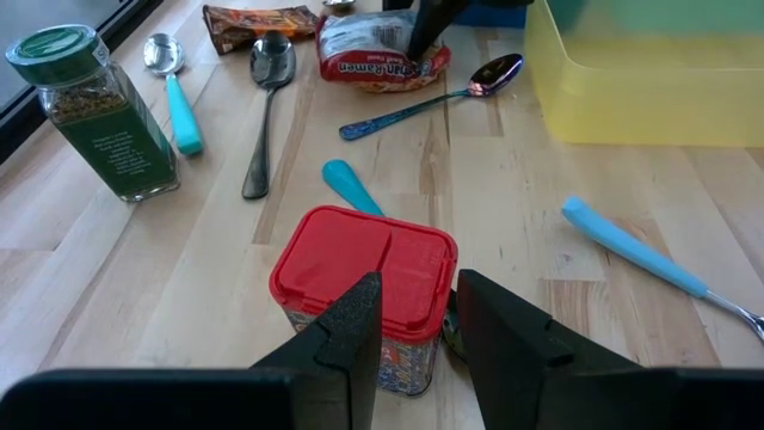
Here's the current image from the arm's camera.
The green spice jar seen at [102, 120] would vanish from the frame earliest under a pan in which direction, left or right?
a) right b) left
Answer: a)
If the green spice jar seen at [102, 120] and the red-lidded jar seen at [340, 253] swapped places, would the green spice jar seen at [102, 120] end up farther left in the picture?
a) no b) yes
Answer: a)
